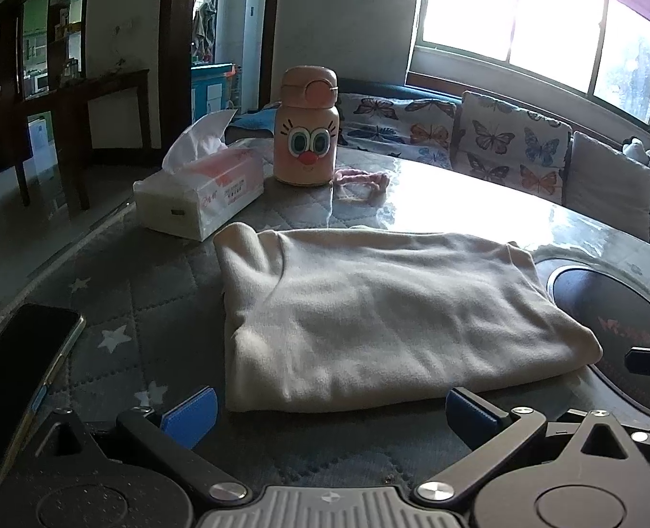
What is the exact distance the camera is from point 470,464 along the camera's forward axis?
65mm

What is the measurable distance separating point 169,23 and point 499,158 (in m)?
2.26

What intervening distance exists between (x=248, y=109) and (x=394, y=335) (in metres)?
4.03

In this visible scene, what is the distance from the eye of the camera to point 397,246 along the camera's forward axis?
29.4 centimetres

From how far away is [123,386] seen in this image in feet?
0.61

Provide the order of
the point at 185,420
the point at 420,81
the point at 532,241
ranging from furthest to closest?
the point at 420,81
the point at 532,241
the point at 185,420

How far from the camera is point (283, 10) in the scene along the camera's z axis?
1718 millimetres

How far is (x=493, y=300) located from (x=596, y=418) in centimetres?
18.6

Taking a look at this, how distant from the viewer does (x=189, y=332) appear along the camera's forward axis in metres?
0.23

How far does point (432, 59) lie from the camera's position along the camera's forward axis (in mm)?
2167

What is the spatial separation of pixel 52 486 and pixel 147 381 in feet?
0.52

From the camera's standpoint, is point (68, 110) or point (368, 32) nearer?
point (368, 32)

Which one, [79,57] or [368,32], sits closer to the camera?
[368,32]

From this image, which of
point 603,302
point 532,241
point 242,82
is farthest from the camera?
point 242,82

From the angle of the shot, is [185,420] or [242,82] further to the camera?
[242,82]

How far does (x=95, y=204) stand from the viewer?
201.6cm

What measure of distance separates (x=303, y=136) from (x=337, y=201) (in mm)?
88

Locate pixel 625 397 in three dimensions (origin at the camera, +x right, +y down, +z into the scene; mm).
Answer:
(247, 101, 198)

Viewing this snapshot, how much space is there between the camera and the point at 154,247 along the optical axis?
31.1cm

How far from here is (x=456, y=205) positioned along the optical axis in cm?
46.3

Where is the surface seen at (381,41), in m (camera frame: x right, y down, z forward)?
(0.302, -1.264, 1.711)

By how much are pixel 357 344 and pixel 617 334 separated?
287 millimetres

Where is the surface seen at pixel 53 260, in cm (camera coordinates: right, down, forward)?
(-27.6, -1.2, 28.7)
